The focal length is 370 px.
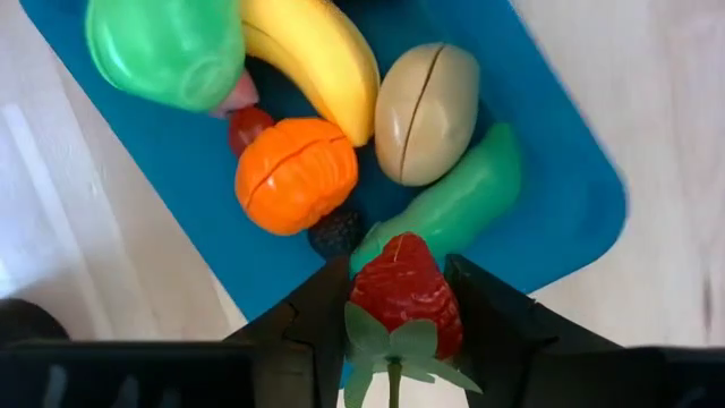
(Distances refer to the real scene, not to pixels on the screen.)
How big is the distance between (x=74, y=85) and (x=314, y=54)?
0.508 ft

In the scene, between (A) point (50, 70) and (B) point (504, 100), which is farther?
(A) point (50, 70)

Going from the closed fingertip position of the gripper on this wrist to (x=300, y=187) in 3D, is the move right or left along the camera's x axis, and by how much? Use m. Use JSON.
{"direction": "left", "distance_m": 0.033}

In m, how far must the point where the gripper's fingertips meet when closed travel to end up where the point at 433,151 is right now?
0.045

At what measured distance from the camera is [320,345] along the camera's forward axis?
0.200 feet

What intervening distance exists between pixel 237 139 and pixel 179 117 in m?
0.024

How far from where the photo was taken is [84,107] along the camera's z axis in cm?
20.1

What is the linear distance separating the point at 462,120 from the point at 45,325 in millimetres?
271

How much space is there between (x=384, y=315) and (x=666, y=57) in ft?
0.517

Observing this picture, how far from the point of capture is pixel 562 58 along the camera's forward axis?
0.497 feet

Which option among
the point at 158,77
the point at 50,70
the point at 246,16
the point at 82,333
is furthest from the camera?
the point at 82,333

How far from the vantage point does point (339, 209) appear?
0.552 feet

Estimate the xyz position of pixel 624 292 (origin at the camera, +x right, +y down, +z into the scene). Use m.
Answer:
(0.115, 0.038, 0.162)

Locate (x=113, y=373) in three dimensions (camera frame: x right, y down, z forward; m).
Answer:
(-0.024, 0.016, 0.035)

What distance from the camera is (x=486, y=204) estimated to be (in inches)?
5.21

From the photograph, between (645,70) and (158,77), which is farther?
(645,70)

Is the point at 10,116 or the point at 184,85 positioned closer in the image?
the point at 184,85

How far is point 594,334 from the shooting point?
0.062 meters

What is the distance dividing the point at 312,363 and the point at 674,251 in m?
0.172

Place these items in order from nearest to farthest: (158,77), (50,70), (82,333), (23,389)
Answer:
(23,389) < (158,77) < (50,70) < (82,333)

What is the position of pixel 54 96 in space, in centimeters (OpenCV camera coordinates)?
(-17.4, -6.2, 20.3)

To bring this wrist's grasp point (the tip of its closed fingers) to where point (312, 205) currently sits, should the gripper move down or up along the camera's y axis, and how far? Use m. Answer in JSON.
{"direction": "up", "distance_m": 0.020}

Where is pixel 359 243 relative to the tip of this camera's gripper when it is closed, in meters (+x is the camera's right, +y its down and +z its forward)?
(-0.013, -0.004, 0.045)

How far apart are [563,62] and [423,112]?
0.074 meters

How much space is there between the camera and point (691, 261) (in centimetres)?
15.5

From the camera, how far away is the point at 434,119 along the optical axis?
12.3 cm

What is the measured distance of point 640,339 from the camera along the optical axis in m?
0.164
